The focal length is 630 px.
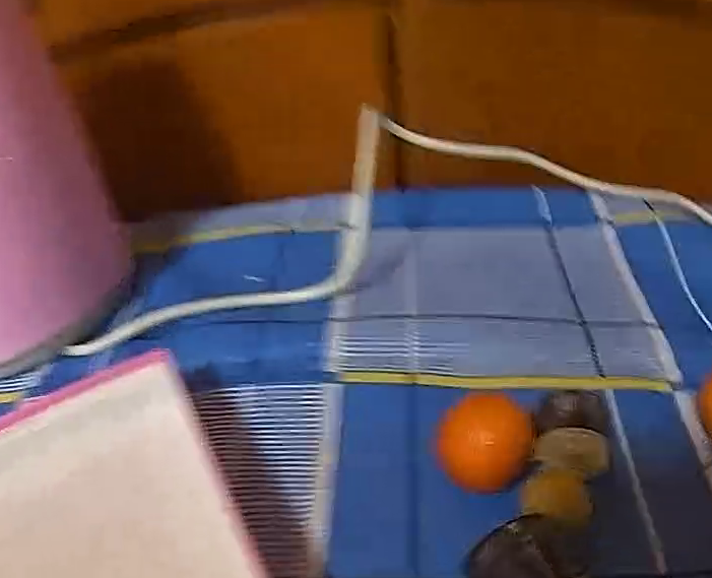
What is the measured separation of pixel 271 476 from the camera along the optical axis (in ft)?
0.820

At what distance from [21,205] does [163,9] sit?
0.199 m

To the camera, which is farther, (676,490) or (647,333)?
(647,333)

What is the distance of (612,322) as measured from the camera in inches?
12.81

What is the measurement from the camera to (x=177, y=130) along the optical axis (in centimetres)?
46.9

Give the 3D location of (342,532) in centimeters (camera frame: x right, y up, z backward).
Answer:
(-0.6, -9.2, -22.4)

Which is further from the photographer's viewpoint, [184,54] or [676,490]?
[184,54]

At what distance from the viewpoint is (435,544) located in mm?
216

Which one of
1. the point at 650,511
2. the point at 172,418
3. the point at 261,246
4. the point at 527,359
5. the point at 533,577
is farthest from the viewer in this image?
the point at 261,246

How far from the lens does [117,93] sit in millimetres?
452

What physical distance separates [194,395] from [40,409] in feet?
0.255

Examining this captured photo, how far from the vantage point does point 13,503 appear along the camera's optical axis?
250mm

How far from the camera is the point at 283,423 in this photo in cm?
27.7

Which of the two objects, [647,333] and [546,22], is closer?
[647,333]

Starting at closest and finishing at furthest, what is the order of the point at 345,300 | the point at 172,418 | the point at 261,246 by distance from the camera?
the point at 172,418 → the point at 345,300 → the point at 261,246

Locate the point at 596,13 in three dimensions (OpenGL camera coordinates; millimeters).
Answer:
(166, 215, -408)

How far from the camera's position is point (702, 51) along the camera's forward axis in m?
0.408

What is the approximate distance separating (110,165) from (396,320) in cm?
29.5

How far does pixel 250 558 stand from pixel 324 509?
0.180ft

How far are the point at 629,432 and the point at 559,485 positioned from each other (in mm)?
70

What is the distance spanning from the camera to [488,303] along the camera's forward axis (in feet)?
1.126

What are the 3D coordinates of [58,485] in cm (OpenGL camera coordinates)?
(-14.1, -8.2, -25.8)

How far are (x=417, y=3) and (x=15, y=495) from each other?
396mm
